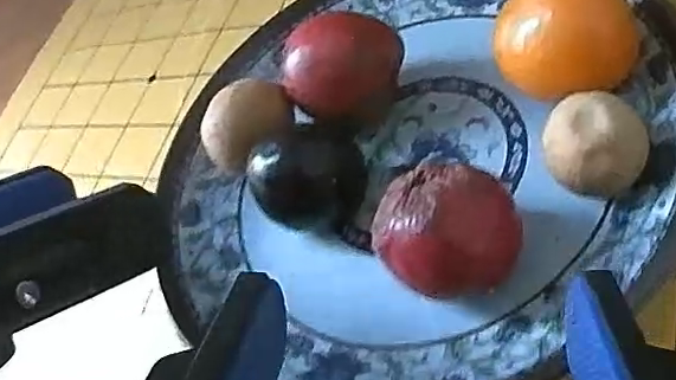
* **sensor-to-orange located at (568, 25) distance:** 0.16 m
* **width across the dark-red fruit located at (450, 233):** 0.03 m
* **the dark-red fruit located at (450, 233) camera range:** 0.14 m
